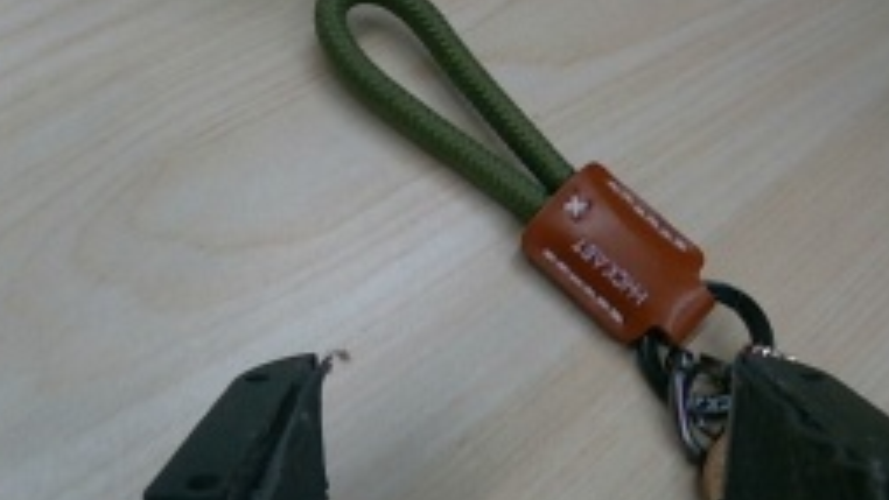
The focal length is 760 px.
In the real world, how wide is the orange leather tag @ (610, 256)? approximately 2.3 centimetres
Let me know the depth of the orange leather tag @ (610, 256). approximately 15.0 centimetres
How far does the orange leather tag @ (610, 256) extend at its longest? approximately 3.8 centimetres
